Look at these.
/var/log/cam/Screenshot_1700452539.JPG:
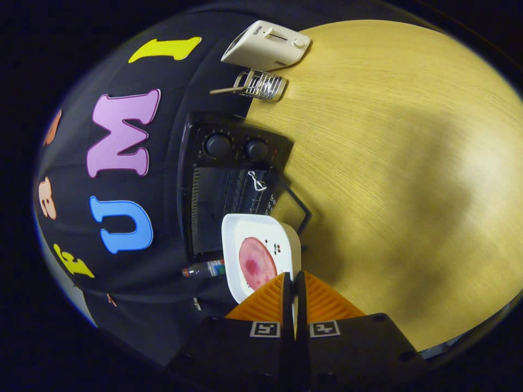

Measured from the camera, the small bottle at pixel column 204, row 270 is 18.2 inches away.
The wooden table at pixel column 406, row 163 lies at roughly 5.7 inches from the camera.
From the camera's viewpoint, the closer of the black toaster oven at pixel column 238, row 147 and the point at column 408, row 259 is the point at column 408, row 259.
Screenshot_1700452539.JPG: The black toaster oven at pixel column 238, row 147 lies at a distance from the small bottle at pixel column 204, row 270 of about 15.8 inches.
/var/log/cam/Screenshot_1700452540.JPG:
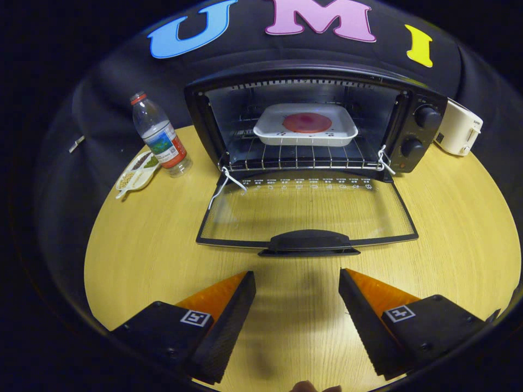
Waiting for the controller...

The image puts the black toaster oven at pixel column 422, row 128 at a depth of 5.5 inches.
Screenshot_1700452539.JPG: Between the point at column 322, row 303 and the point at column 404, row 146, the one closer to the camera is the point at column 322, row 303.
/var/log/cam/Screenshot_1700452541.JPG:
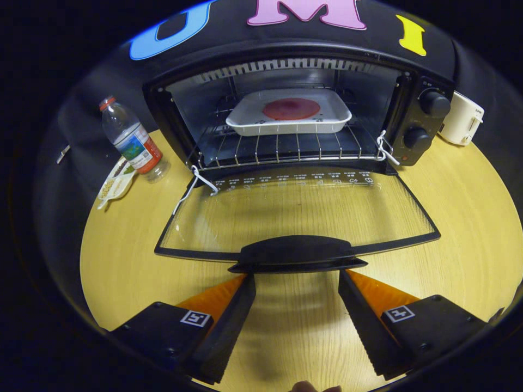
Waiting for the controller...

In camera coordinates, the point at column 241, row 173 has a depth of 9.5 inches.
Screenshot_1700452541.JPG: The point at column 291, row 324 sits 5.0 inches from the camera.
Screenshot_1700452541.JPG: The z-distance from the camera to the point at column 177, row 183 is 10.9 inches.
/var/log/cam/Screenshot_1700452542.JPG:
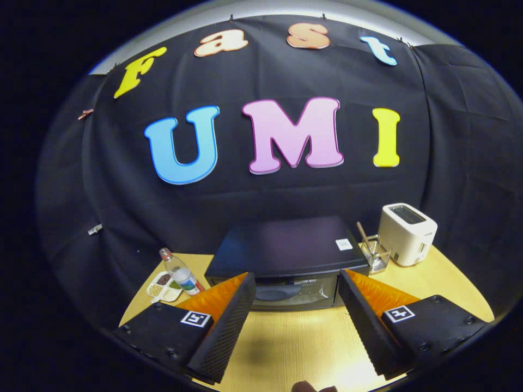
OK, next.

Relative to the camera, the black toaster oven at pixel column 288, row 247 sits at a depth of 13.8 inches.
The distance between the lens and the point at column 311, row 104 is 21.6 inches.
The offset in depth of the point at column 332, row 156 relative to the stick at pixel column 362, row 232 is 5.1 inches.
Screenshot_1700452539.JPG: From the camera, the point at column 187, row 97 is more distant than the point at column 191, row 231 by 6.3 inches.
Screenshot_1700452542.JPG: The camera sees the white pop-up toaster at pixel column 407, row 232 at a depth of 13.7 inches.
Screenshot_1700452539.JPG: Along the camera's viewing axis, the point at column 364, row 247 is 7.7 inches out.
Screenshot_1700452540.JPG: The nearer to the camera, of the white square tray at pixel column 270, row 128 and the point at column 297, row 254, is the point at column 297, row 254.
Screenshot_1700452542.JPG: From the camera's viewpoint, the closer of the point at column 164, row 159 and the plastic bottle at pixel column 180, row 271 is the plastic bottle at pixel column 180, row 271.
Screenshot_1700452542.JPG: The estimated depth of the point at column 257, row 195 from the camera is 25.7 inches.
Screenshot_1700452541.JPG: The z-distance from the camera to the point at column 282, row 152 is 8.1 inches.
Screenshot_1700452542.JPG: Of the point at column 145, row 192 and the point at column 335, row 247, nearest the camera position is the point at column 335, row 247.
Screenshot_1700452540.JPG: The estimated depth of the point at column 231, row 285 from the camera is 4.7 inches.
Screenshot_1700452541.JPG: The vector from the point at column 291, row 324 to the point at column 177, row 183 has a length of 10.9 inches.
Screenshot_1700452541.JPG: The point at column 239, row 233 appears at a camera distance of 7.8 inches.
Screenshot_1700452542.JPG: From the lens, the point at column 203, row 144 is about 23.7 inches away.
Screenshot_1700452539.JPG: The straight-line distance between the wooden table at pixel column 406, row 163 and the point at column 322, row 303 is 7.1 inches.
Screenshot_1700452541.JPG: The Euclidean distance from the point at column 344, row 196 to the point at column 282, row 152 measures 3.8 inches.
